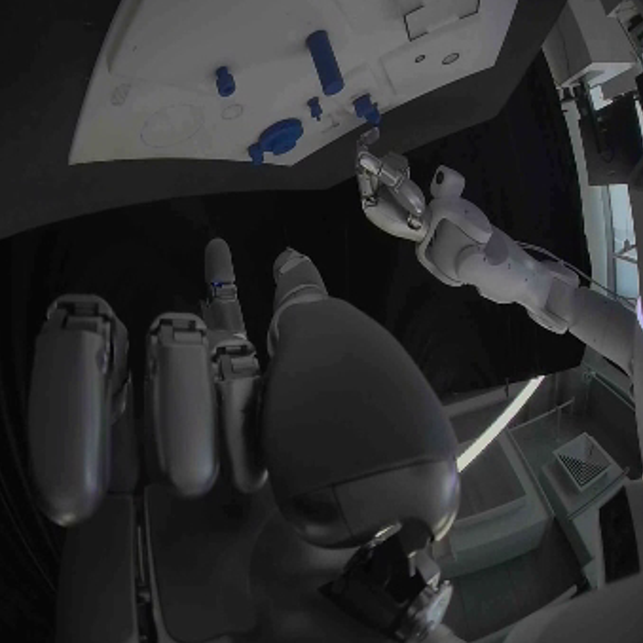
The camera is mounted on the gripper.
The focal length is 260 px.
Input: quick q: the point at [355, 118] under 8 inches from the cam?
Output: Nope
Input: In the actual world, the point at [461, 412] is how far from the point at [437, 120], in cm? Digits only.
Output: 220.7
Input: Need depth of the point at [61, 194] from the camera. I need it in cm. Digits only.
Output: 16.5
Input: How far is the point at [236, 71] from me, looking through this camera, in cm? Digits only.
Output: 14.2
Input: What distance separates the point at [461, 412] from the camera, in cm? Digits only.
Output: 214.1
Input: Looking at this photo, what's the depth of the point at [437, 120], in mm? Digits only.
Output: 474
